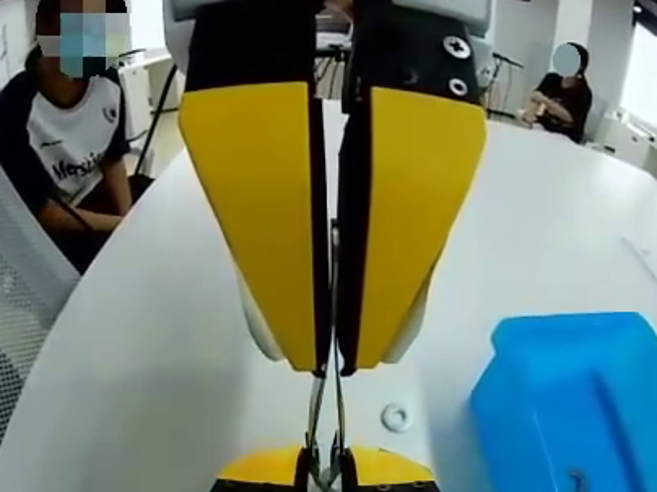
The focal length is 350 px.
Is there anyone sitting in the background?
Yes, there is.
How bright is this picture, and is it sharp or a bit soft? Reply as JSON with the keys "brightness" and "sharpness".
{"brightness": "bright", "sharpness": "a bit soft"}
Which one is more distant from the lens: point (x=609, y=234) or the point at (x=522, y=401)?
point (x=609, y=234)
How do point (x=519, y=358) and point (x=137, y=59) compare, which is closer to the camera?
point (x=519, y=358)
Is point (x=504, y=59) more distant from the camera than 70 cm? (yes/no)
yes
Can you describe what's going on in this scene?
A gripper with yellow and black fingers reaches over a white table, holding a thin metal tool with its tips pointing toward the camera's lower edge. A small pale ring lies on the table near a blue plastic bin. Two people with obscured faces sit around the edges of a bright room.
